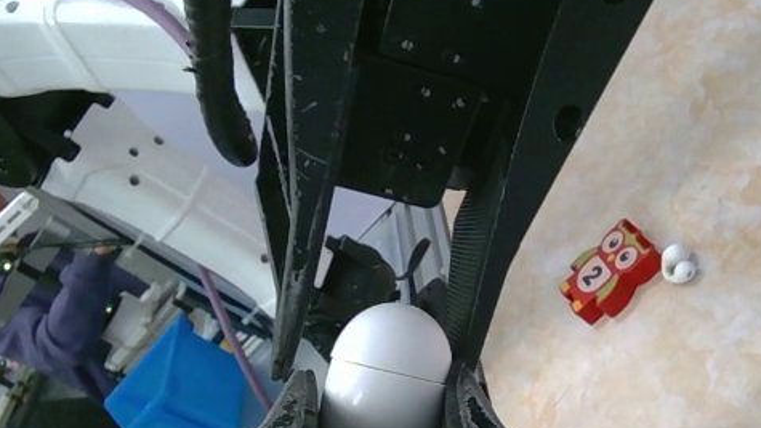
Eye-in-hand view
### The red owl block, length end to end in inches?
2.8

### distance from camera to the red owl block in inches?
18.9

